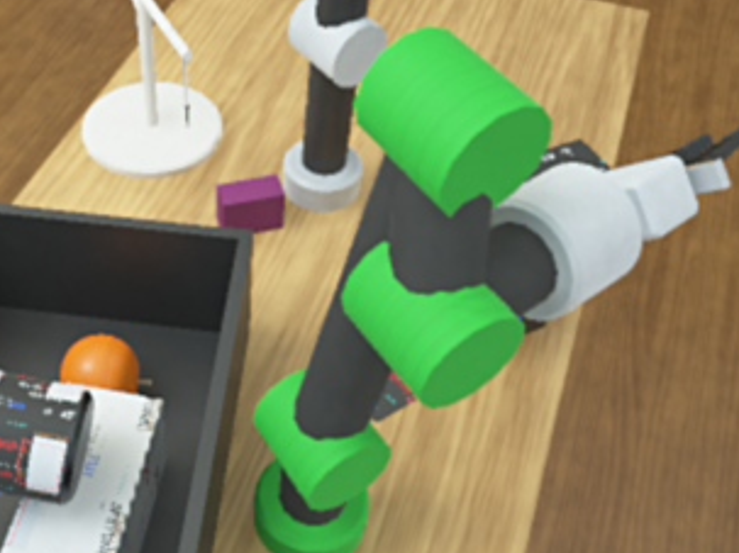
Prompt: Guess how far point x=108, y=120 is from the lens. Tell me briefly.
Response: Roughly 37 in.

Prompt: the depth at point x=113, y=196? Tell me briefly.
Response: About 35 in from the camera.

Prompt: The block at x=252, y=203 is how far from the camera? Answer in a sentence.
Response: The block at x=252, y=203 sits about 34 in away.

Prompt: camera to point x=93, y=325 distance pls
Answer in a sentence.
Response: It's roughly 31 in from the lens.

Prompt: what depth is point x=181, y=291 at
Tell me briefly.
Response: Around 30 in.

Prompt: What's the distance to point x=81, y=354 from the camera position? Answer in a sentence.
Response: Point x=81, y=354 sits about 27 in away.

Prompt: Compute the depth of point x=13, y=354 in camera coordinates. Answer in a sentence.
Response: The camera is 30 in from point x=13, y=354.

